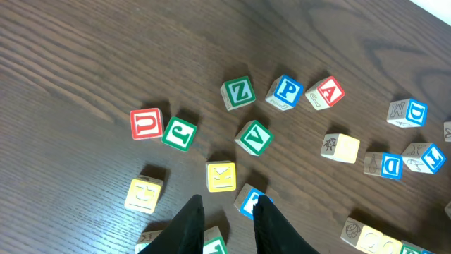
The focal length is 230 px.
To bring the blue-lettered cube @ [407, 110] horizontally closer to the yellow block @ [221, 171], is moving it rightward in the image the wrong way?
yes
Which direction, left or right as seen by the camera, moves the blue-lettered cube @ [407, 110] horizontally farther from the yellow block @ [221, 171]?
right
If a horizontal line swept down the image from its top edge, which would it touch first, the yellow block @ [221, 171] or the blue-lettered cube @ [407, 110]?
the blue-lettered cube
